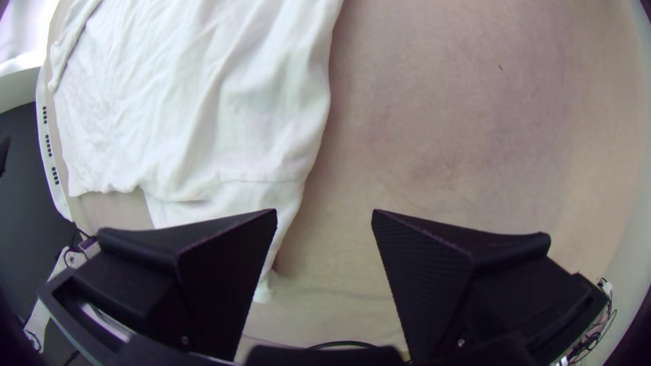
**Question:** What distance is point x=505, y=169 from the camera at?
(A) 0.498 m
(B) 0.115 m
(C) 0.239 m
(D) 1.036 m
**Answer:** (B)

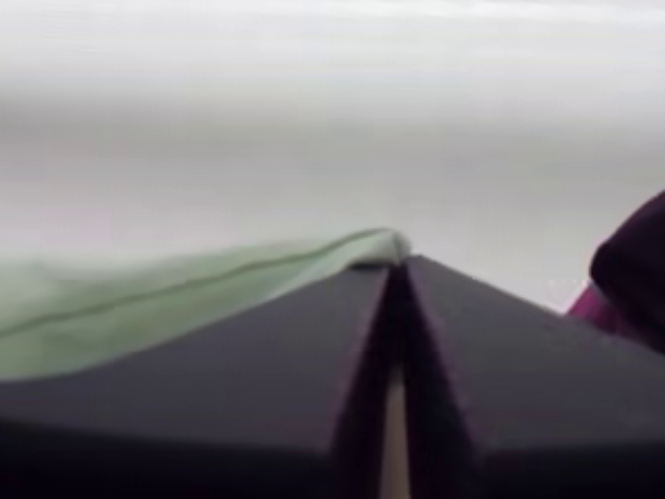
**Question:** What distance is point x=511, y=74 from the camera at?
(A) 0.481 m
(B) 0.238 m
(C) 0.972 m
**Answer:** (A)

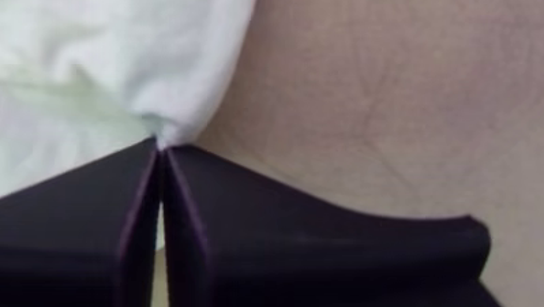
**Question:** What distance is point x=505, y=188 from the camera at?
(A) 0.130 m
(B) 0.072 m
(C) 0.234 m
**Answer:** (A)

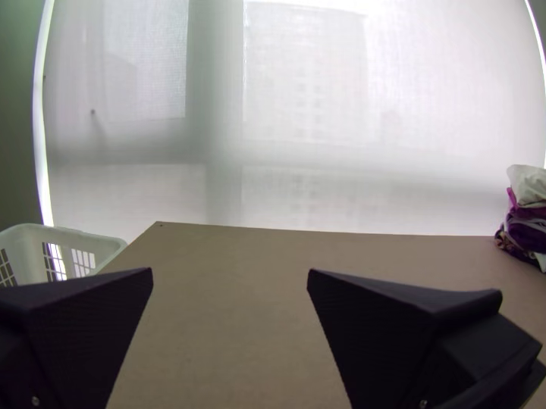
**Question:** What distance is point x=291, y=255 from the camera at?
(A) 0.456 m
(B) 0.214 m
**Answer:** (A)

